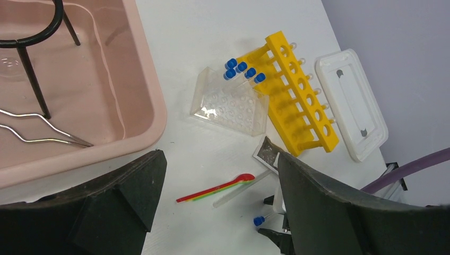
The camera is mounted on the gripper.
- After spinning the image half a turn, is the pink tub at x=97, y=78 on the right-hand side?
= yes
- Hit the yellow holed rack at x=293, y=111 from its right side, as seen in the image: would it move toward the picture's middle?
= yes
- If a hand at the photo's centre retreats from the pink tub at x=97, y=78, does it go right or left?
= right
